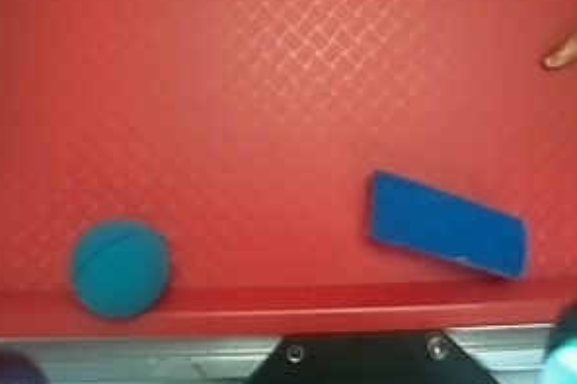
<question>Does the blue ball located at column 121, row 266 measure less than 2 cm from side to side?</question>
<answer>no</answer>
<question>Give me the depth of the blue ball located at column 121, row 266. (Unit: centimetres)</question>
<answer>27.1 cm</answer>
